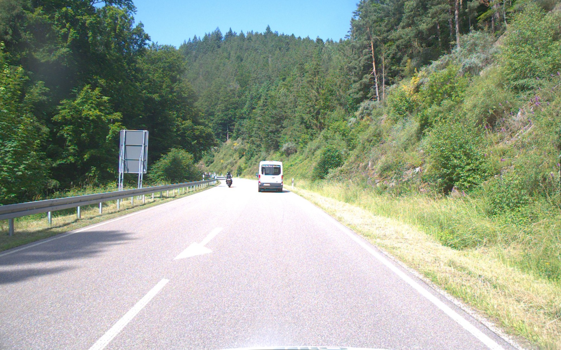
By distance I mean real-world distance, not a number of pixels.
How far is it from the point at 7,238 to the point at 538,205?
1297 centimetres

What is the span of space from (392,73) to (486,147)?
64.2 m

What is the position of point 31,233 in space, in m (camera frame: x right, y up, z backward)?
(-6.17, -1.42, -11.47)

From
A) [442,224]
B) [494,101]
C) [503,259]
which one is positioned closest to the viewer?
[503,259]

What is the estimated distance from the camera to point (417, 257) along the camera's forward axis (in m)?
8.70

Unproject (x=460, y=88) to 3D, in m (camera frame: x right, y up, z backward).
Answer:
(10.64, 4.86, -28.69)

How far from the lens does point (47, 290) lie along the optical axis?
20.2 feet

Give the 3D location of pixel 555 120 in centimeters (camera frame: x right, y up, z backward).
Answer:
(888, 164, -1551)

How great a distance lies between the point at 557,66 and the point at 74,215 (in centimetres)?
2154

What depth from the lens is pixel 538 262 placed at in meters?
8.00

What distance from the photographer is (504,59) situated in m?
22.5

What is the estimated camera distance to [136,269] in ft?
25.0

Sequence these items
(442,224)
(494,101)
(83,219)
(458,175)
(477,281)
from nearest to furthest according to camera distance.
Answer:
1. (477,281)
2. (442,224)
3. (83,219)
4. (458,175)
5. (494,101)

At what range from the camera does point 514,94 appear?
73.0ft

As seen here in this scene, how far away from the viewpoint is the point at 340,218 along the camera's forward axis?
654 inches

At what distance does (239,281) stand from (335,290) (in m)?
1.42

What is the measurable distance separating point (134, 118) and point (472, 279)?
75.8 meters

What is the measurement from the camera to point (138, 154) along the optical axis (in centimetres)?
2582

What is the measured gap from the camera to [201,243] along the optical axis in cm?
1034

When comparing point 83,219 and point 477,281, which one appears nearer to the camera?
point 477,281

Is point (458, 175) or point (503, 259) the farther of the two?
point (458, 175)

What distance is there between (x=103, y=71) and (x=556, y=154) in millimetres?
38455

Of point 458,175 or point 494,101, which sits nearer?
point 458,175
